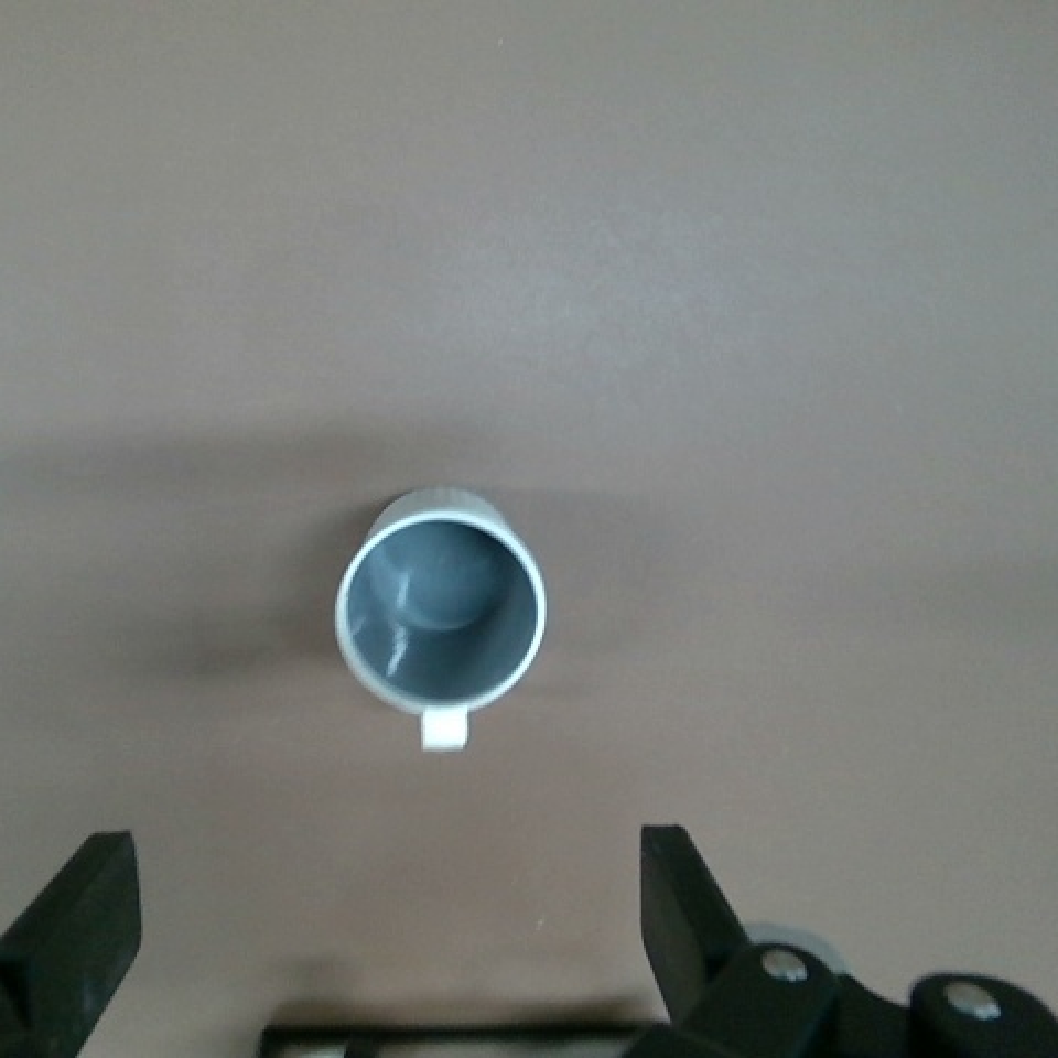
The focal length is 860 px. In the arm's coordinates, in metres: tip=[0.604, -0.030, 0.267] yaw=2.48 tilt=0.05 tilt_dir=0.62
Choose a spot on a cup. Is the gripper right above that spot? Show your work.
Cup: at (444, 607)
Spot straight below the gripper: (426, 564)
Gap right in the picture ≈ 0.008 m
Gap up in the picture ≈ -0.022 m
Picture right, in the arm's axes = (cos(yaw), sin(yaw)) = (cos(2.48), sin(2.48)) = (-0.789, 0.614)
Picture up, in the arm's axes = (-sin(yaw), cos(yaw)) = (-0.614, -0.789)
Move = gap right × picture right + gap up × picture up = 0.008 × (-0.789, 0.614) + (-0.022) × (-0.614, -0.789) = (0.007, 0.022) m
Target = tip + move = (0.604, -0.030) + (0.007, 0.022) = (0.611, -0.008) m
Distance to move = √(0.007² + 0.022²) = 0.023 m
Lined up (within 0.02 m)? 0.023 ≥ 0.02, so no
